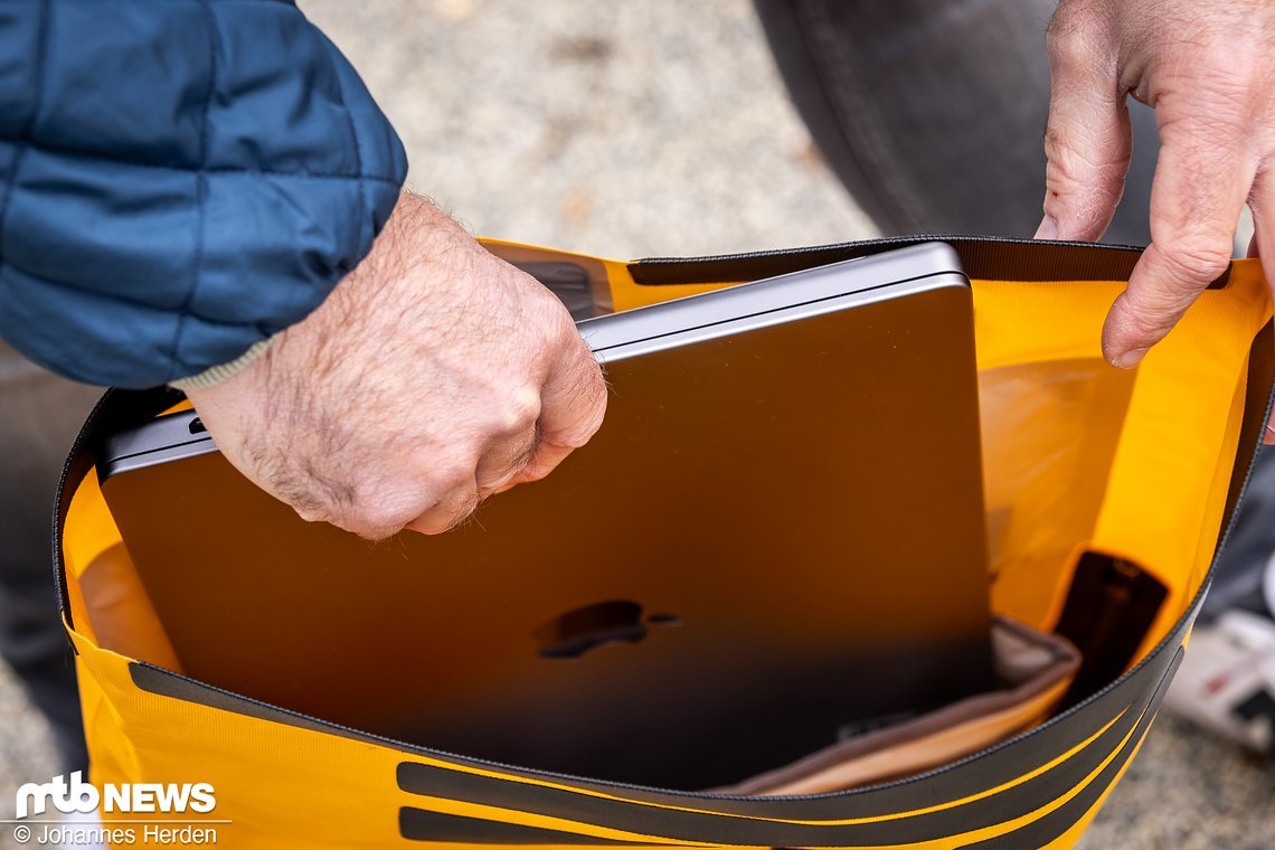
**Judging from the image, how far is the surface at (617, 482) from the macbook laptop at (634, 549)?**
Going straight from the surface at (617, 482) to the macbook laptop at (634, 549) covers 1.1 inches.

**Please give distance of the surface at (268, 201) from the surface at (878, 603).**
The real-world distance between the surface at (268, 201) and the surface at (878, 603) is approximately 9.0 inches.

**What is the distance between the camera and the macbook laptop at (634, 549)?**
The distance from the camera to the macbook laptop at (634, 549) is 20.5 inches.

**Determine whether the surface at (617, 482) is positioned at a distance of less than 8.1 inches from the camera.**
nope

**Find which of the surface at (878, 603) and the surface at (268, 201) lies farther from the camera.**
In terms of distance to the camera, between the surface at (878, 603) and the surface at (268, 201) the larger belongs to the surface at (878, 603).

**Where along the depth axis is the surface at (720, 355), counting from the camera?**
The distance from the camera to the surface at (720, 355) is 18.5 inches.

